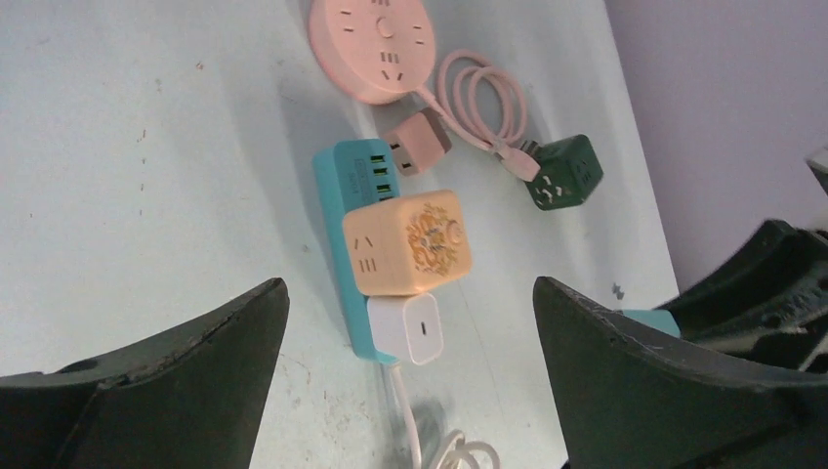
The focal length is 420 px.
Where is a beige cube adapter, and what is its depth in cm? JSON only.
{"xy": [409, 253], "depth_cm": 23.6}
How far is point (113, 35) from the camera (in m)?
0.238
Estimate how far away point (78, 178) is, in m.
0.222
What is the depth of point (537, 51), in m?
0.489
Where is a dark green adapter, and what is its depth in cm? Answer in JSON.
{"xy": [570, 175], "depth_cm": 41.0}
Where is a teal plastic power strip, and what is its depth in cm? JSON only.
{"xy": [354, 170], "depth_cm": 29.2}
